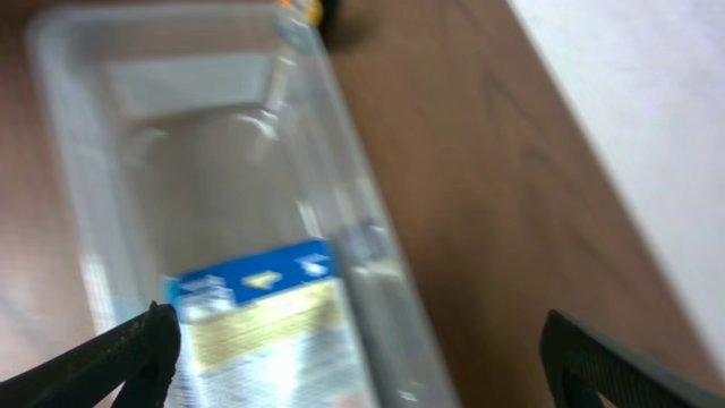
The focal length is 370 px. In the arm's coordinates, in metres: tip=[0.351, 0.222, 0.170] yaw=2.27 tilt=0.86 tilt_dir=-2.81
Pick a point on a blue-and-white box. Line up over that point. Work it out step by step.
Blue-and-white box: pixel (255, 306)
Going straight down, the gripper lands at: (267, 338)
Offset right in the image ≈ -0.009 m
Offset up in the image ≈ 0.018 m
Image right, in the arm's axes = (cos(yaw), sin(yaw)) = (cos(2.27), sin(2.27)) = (-0.644, 0.765)
Image up, in the arm's axes = (-sin(yaw), cos(yaw)) = (-0.765, -0.644)
Move = offset right × image right + offset up × image up = -0.009 × (-0.644, 0.765) + 0.018 × (-0.765, -0.644) = (-0.008, -0.018) m
Target = tip + move = (0.351, 0.222) + (-0.008, -0.018) = (0.343, 0.204) m
Length of the move = √((-0.008)² + (-0.018)²) = 0.01970 m
Lined up to begin with (within 0.02 m)? 0.01970 < 0.02, so yes
